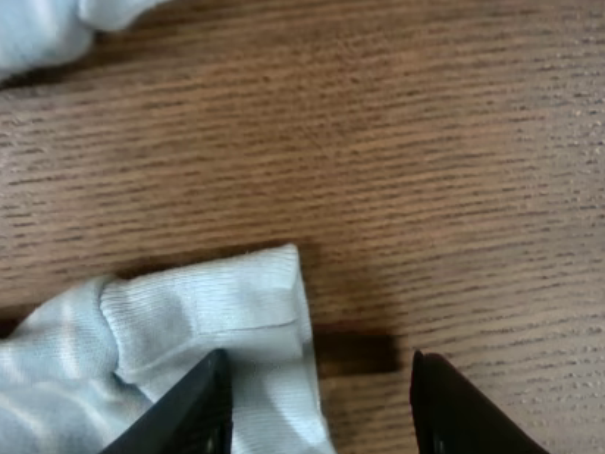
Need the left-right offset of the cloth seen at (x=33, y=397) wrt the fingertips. Left 56 millimetres
